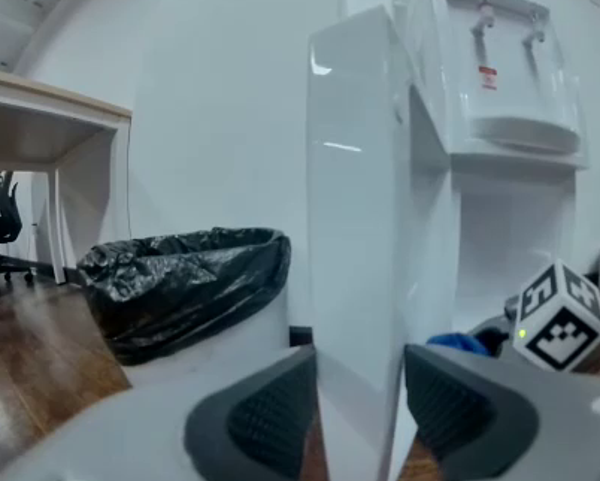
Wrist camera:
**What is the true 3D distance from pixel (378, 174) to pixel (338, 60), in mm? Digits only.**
51

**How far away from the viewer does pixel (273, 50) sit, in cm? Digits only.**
36.6

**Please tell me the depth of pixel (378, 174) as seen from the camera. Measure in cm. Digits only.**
7.4

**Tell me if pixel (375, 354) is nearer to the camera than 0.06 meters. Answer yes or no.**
no

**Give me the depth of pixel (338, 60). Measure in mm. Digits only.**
75

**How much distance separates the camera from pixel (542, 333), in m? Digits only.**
0.105

